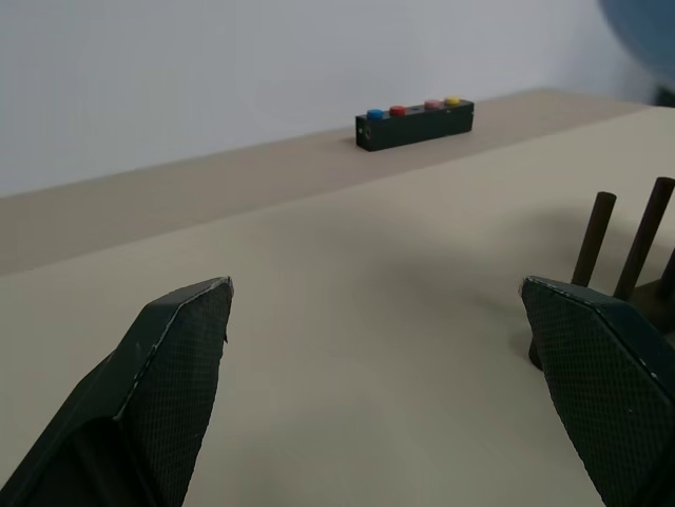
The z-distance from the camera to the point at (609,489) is 3 inches.
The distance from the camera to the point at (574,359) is 3 inches.
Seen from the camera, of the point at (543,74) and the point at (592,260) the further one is the point at (543,74).
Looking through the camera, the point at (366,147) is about 22 inches away.
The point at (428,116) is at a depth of 23 inches.
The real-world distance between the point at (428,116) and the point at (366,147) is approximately 4 inches.
